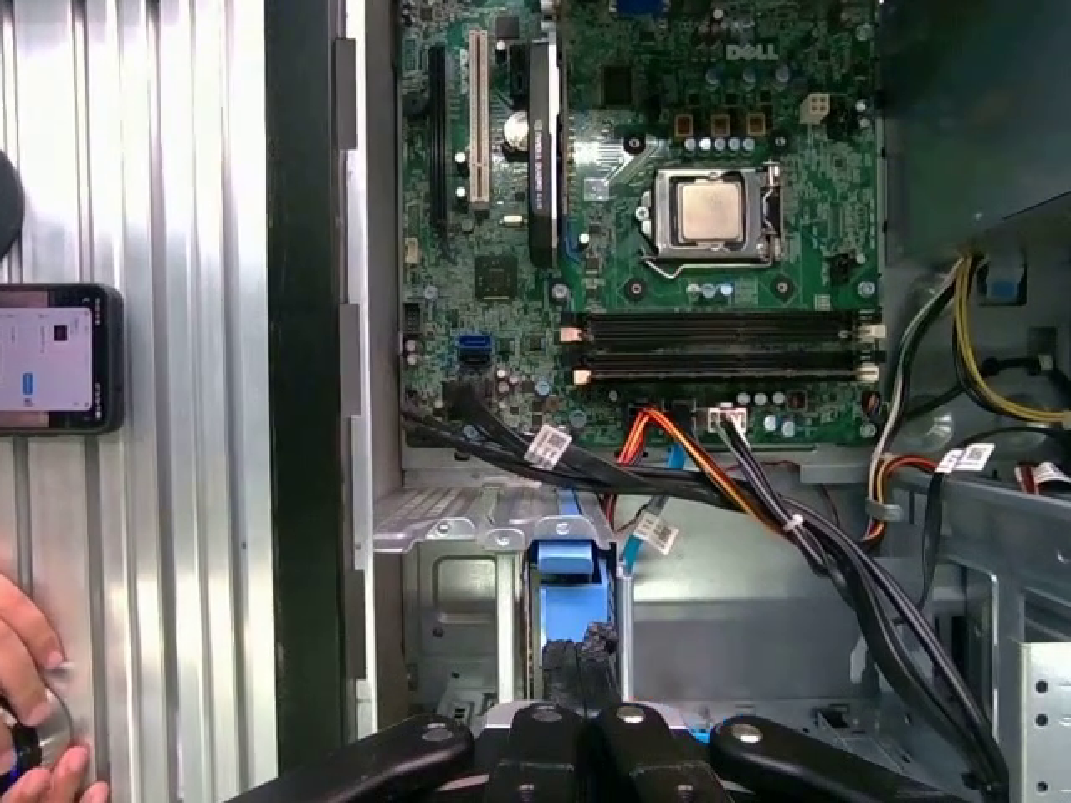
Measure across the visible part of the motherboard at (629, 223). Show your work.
Actual size ≈ 24.4 cm
Edges: (402, 223), (879, 223)
Size in the image = 879 - 402 = 477 px
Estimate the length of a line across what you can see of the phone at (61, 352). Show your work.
Actual size ≈ 7.9 cm
Edges: (61, 285), (61, 434)
Size in the image = 434 - 285 = 149 px
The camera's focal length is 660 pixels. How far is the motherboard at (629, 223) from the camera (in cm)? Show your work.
Distance = focal length * actual size / size in the image = 660 * 24.4 / 477 = 33.8 cm
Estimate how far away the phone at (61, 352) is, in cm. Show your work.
Distance = focal length * actual size / size in the image = 660 * 7.9 / 149 = 35.0 cm
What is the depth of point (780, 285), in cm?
33.7
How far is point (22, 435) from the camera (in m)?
0.351
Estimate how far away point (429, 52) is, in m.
0.333
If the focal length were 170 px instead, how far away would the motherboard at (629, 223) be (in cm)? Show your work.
Distance = focal length * actual size / size in the image = 170 * 24.4 / 477 = 8.7 cm
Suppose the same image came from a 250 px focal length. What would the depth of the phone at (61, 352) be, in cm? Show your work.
Distance = focal length * actual size / size in the image = 250 * 7.9 / 149 = 13.3 cm
